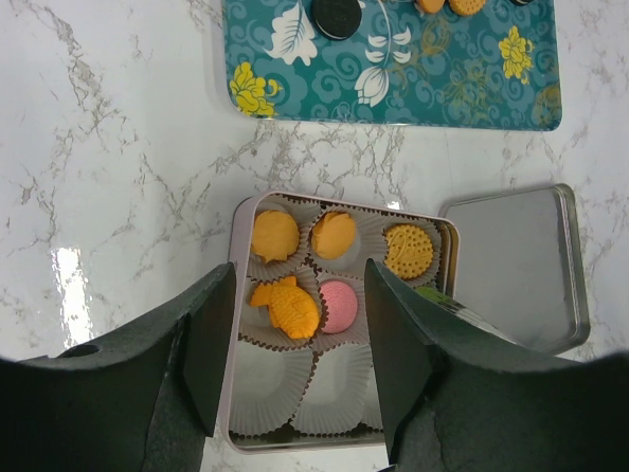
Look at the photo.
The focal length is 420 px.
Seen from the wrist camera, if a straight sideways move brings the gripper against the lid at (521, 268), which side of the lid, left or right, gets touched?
left
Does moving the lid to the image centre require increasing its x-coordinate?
no
